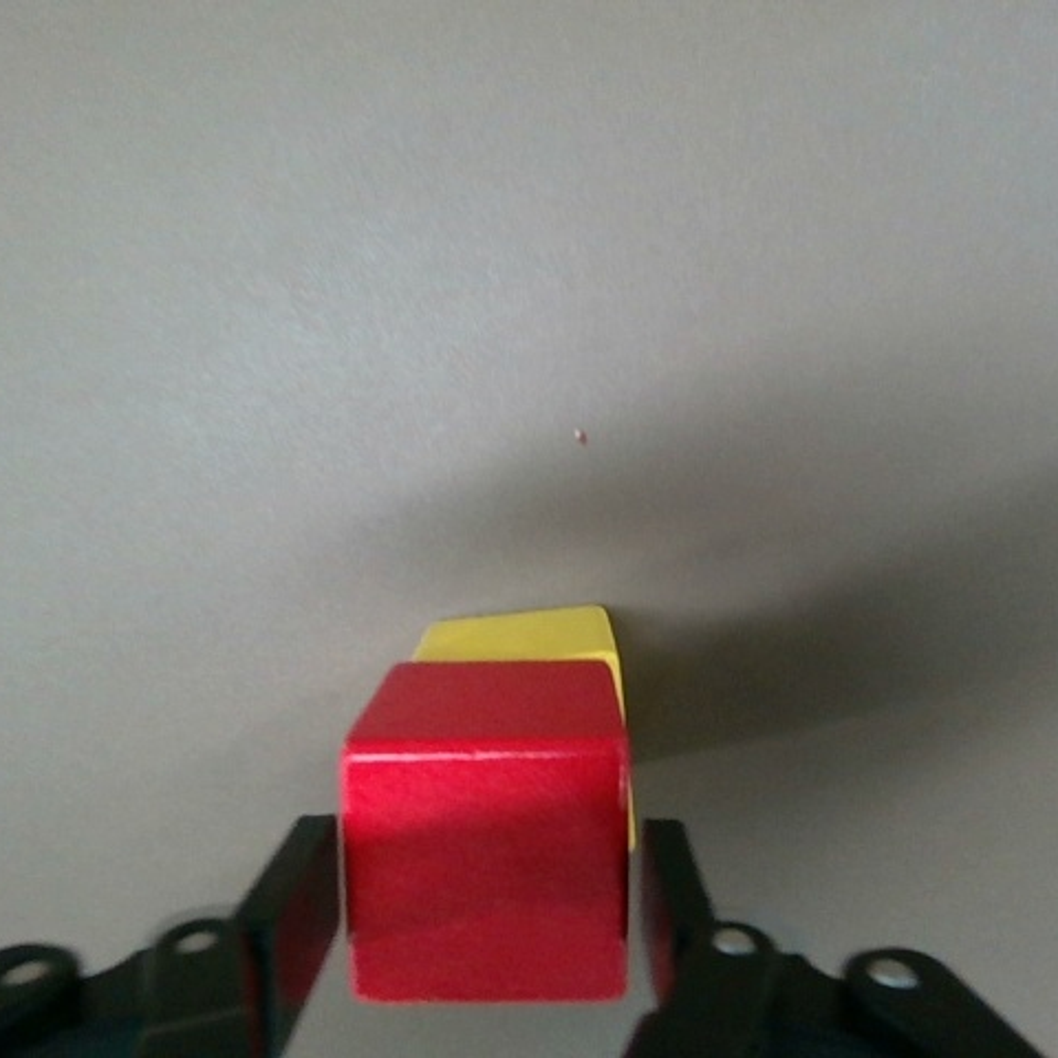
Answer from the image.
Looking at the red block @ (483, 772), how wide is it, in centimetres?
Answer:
4.7 centimetres
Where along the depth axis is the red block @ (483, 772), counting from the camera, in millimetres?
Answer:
140 millimetres
